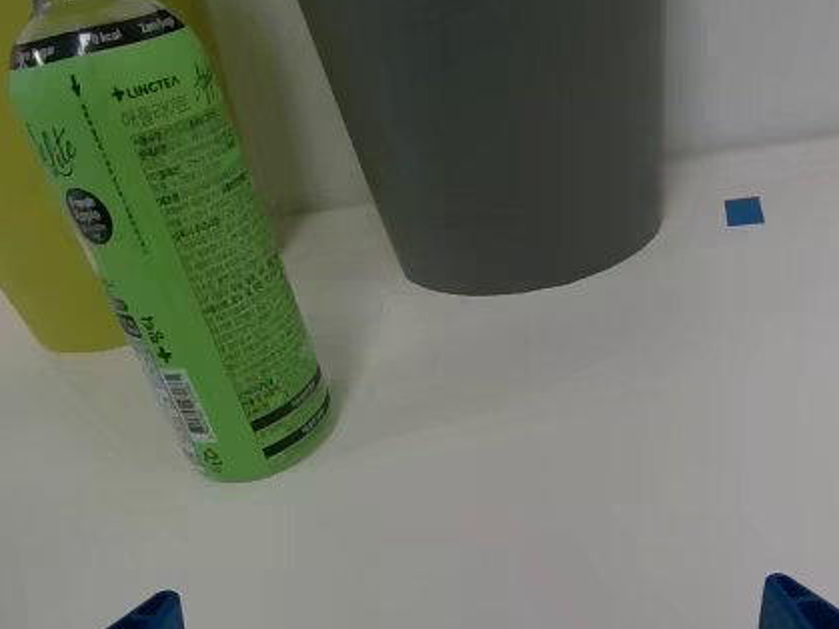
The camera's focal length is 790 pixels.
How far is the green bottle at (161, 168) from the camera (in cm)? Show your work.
Real size ≈ 5.9 cm
Edge pixels: (70, 213), (234, 133)
Size in pixels = √((234 - 70)² + (213 - 133)²) = 182 px
Distance from the camera = focal length · real size / size in pixels = 790 · 5.9 / 182 = 25.6 cm
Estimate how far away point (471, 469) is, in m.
0.291
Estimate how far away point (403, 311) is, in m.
0.415
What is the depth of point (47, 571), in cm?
29.1
